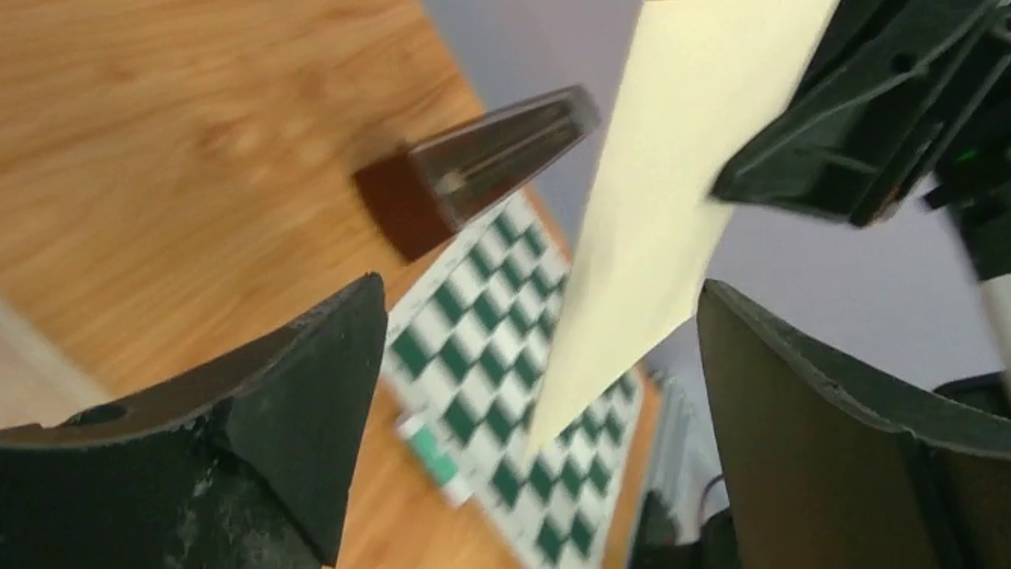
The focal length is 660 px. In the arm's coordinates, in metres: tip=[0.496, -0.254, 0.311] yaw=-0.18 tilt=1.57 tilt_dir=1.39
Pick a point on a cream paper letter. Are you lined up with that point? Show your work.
Cream paper letter: at (730, 31)
Going straight down, the gripper lands at: (42, 510)
Gap right in the image ~ 0.009 m
Gap up in the image ~ 0.058 m
Image right, in the arm's axes = (cos(yaw), sin(yaw)) = (cos(-0.18), sin(-0.18)) = (0.984, -0.179)
Image up, in the arm's axes = (-sin(yaw), cos(yaw)) = (0.179, 0.984)
Move = gap right * image right + gap up * image up = 0.009 * (0.984, -0.179) + 0.058 * (0.179, 0.984) = (0.019, 0.055) m
New position = tip + move = (0.496, -0.254) + (0.019, 0.055) = (0.515, -0.199) m
Length of the move = sqrt(0.019**2 + 0.055**2) = 0.058 m
Lined up (within 0.02 m)? 0.058 >= 0.02, so no
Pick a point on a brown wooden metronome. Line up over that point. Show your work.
Brown wooden metronome: at (439, 182)
Going straight down, the gripper lands at: (42, 510)
Gap right in the image ~ 0.155 m
Gap up in the image ~ 0.276 m
Image right, in the arm's axes = (cos(yaw), sin(yaw)) = (cos(-0.18), sin(-0.18)) = (0.984, -0.179)
Image up, in the arm's axes = (-sin(yaw), cos(yaw)) = (0.179, 0.984)
Move = gap right * image right + gap up * image up = 0.155 * (0.984, -0.179) + 0.276 * (0.179, 0.984) = (0.202, 0.244) m
New position = tip + move = (0.496, -0.254) + (0.202, 0.244) = (0.698, -0.010) m
Length of the move = sqrt(0.202**2 + 0.244**2) = 0.317 m
Lined up to begin with (within 0.02 m)? 0.317 >= 0.02, so no
